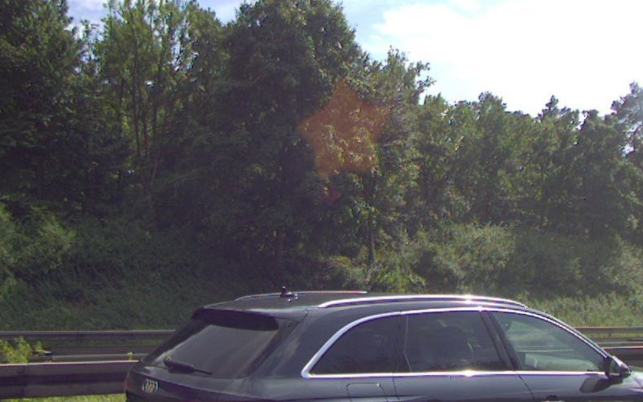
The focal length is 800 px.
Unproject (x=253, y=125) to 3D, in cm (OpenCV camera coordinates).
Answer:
(-310, -319, 3616)

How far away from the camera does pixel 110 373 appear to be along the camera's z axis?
358 centimetres

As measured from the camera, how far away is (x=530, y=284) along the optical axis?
48.8m

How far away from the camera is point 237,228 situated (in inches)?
1664

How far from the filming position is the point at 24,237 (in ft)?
110

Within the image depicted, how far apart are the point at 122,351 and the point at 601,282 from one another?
177 feet

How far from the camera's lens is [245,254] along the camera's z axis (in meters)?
39.1

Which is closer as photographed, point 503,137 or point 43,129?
point 43,129

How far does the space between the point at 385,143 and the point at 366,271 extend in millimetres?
6611

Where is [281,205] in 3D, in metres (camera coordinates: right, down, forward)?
(-1.83, 0.23, 35.34)

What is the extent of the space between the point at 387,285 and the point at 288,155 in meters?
10.3

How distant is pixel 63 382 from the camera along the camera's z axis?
334 centimetres

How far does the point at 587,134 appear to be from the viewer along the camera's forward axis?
57.0 metres

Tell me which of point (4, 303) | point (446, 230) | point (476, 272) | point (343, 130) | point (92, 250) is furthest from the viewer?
point (446, 230)

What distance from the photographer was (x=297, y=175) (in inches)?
1476

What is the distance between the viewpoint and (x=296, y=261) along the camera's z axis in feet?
136

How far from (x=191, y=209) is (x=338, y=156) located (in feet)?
34.2

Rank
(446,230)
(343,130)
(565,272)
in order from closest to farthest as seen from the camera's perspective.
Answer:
(343,130) → (565,272) → (446,230)

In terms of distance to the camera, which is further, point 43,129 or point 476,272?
point 476,272

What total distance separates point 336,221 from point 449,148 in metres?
28.4

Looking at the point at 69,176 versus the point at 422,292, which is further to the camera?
the point at 422,292

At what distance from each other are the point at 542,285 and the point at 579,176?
10.7m

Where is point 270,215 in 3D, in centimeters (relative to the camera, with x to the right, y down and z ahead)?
(-226, 64, 3500)
